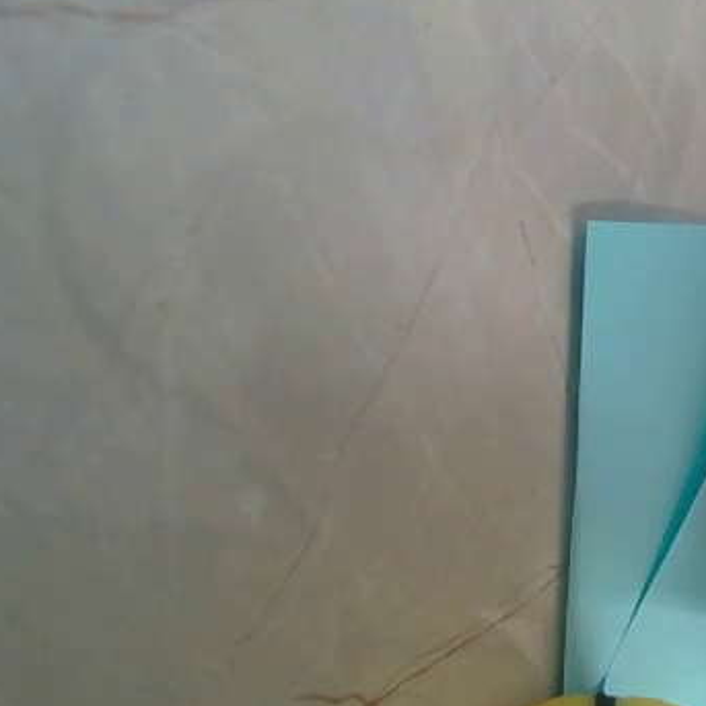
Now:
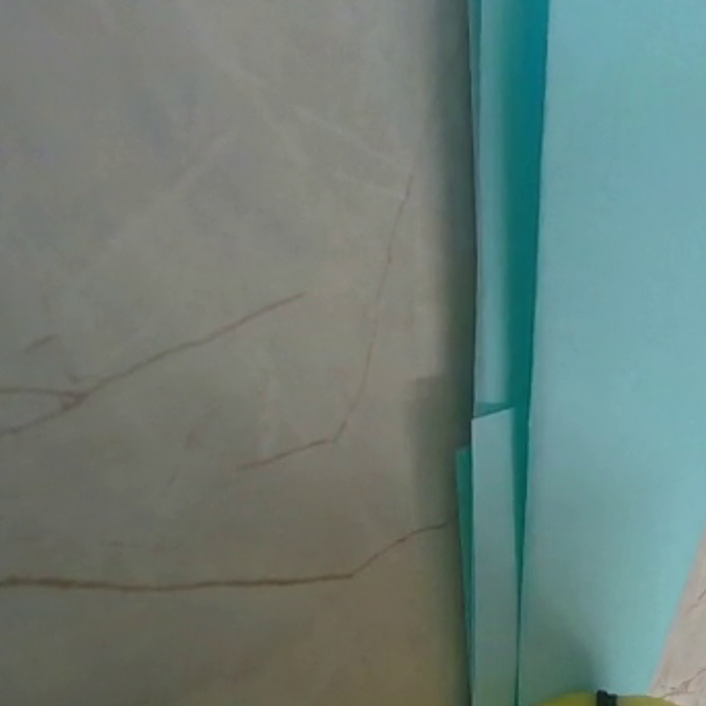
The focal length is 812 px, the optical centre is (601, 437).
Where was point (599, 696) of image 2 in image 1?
on the gripper
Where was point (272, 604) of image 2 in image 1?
out of view
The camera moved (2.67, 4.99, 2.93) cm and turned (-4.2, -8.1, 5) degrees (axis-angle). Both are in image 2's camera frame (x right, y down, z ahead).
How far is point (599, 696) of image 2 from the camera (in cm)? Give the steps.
In image 1: it moves with the camera, so can't triangulate
Estimated depth ≈ 8.8 cm
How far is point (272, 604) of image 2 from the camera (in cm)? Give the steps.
In image 1: out of view, so can't triangulate
Estimated depth ≈ 6.4 cm
